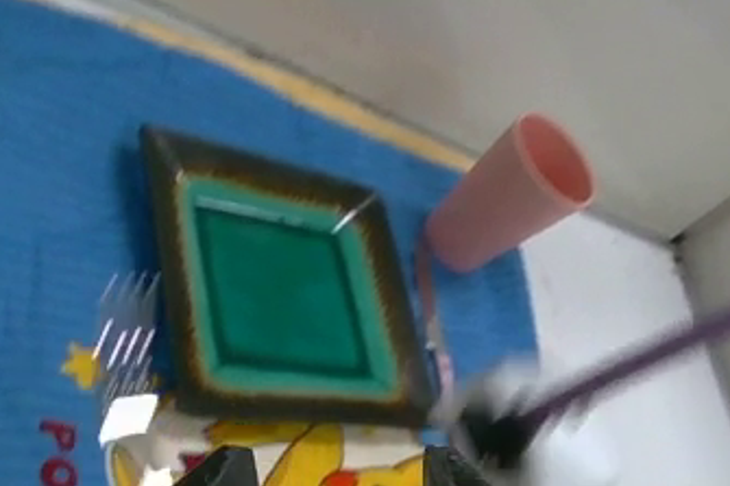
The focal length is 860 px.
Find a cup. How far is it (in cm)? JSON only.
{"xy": [532, 179], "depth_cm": 62.8}
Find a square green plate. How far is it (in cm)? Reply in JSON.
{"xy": [290, 327], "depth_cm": 57.1}
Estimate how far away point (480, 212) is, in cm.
67.5
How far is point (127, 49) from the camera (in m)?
0.58
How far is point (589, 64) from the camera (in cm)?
79.9
